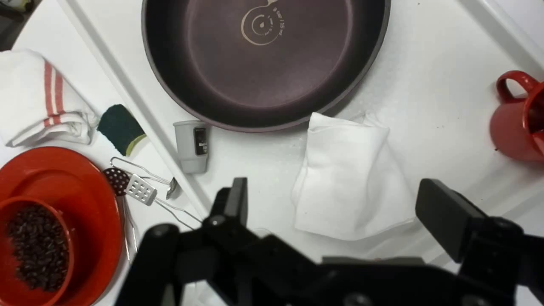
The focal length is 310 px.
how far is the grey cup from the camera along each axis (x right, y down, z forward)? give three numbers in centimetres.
(-10.9, -0.9, 42.5)
